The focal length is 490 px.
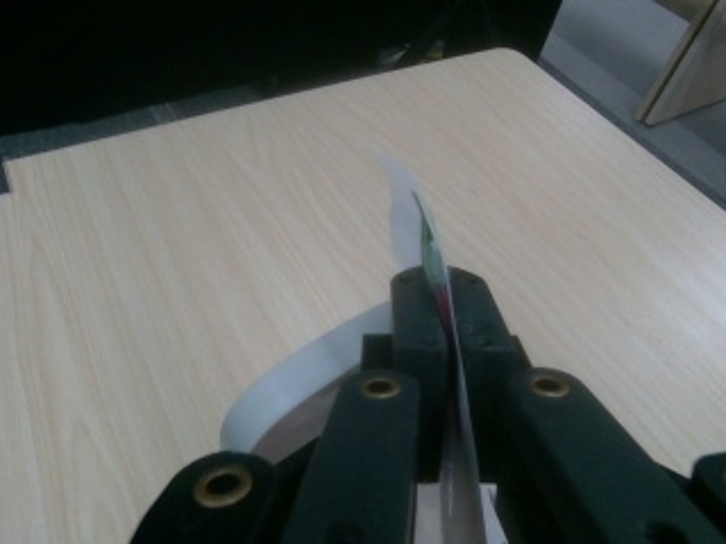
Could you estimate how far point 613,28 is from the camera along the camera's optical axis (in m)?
1.933

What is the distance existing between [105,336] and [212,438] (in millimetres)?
98

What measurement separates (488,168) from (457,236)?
0.091 meters

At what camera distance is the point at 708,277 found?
0.381m

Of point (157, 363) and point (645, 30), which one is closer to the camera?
point (157, 363)

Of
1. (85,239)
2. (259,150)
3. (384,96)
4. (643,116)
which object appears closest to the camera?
(85,239)

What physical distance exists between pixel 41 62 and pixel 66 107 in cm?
8.9

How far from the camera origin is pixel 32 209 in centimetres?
37.0

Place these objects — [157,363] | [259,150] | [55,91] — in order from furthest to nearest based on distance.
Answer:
1. [55,91]
2. [259,150]
3. [157,363]

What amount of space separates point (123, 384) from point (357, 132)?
0.283 meters

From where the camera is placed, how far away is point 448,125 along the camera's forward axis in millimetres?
469

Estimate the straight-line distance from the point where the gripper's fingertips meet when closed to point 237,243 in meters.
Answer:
0.276

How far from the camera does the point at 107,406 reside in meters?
0.288

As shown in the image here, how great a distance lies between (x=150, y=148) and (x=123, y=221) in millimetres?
81

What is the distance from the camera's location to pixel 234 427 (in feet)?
0.328

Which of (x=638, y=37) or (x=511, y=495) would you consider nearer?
(x=511, y=495)

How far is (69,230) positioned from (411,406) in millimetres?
369

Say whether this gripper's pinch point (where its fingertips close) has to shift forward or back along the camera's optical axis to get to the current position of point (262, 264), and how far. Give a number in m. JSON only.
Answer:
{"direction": "forward", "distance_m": 0.244}

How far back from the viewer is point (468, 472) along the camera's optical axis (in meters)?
0.074

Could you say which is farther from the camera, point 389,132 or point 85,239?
point 389,132

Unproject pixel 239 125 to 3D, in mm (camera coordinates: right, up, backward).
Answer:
(-109, 130, -443)

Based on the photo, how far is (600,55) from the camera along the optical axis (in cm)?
184.3

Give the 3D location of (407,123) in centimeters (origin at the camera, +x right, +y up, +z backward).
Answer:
(4.3, 14.1, -46.5)

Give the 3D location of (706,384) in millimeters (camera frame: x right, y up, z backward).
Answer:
(235, -77, -323)

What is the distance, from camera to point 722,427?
12.02 inches

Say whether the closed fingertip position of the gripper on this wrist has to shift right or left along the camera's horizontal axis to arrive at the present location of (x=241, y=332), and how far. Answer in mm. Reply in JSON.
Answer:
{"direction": "left", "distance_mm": 92}

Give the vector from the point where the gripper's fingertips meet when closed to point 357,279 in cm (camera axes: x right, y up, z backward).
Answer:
(-1.8, 0.1, -24.2)
